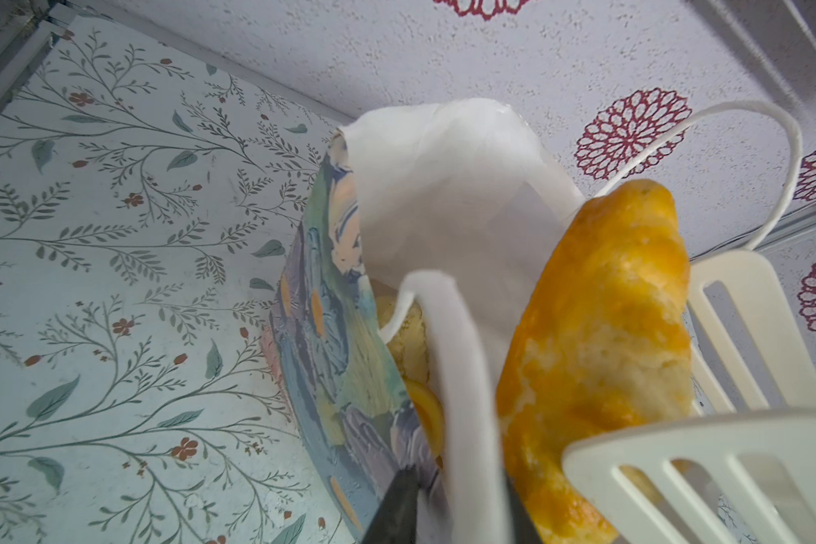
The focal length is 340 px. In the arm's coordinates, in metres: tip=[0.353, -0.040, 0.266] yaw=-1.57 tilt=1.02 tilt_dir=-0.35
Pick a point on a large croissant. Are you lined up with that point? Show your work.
Large croissant: pixel (597, 334)
Spot straight below the gripper: (302, 477)
Error right in the image ≈ 0.028 m
Error up in the image ≈ 0.035 m
Image right, in the arm's axes = (cos(yaw), sin(yaw)) = (cos(-1.57), sin(-1.57)) = (0.001, -1.000)
Image up, in the arm's axes = (-sin(yaw), cos(yaw)) = (1.000, 0.001)
Move = error right * image right + error up * image up = 0.028 * (0.001, -1.000) + 0.035 * (1.000, 0.001) = (0.035, -0.028) m
New position = tip + move = (0.353, -0.040) + (0.035, -0.028) = (0.388, -0.068) m
Length of the move = sqrt(0.035^2 + (-0.028)^2) = 0.045 m
Lined up (within 0.02 m)? 0.045 >= 0.02, so no
